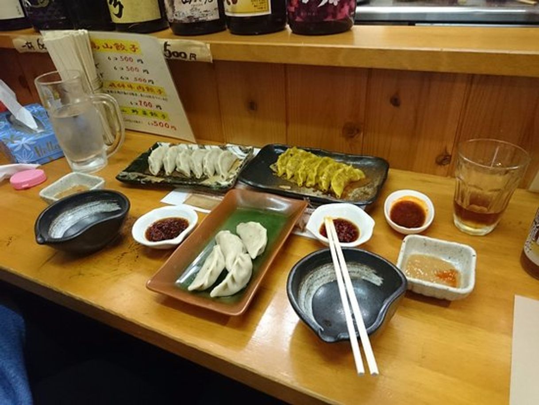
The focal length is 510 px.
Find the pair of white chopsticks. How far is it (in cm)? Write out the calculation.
Pixel: (353, 302)
Endpoints: (327, 217), (371, 374)
Size in pixels = sqrt((371 - 327)^2 + (374 - 217)^2) = 163 px
True size: about 16.9 cm
Depth = focal length * true size / size in pixels = 510 * 16.9 / 163 = 52.9 cm
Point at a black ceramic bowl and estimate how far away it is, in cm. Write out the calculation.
Pixel: (326, 296)
Endpoints: (289, 295), (405, 287)
Size in pixels = sqrt((405 - 289)^2 + (295 - 287)^2) = 116 px
True size: about 12.6 cm
Depth = focal length * true size / size in pixels = 510 * 12.6 / 116 = 55.4 cm
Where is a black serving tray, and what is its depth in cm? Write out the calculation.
Pixel: (314, 195)
Endpoints: (241, 172), (384, 180)
Size in pixels = sqrt((384 - 241)^2 + (180 - 172)^2) = 143 px
True size: about 20.8 cm
Depth = focal length * true size / size in pixels = 510 * 20.8 / 143 = 74.2 cm
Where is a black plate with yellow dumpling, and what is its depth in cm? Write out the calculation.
Pixel: (317, 175)
Endpoints: (244, 168), (385, 180)
Size in pixels = sqrt((385 - 244)^2 + (180 - 168)^2) = 142 px
True size: about 20.2 cm
Depth = focal length * true size / size in pixels = 510 * 20.2 / 142 = 72.5 cm
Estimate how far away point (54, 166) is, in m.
0.855
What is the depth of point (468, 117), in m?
0.689
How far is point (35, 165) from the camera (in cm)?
84.3
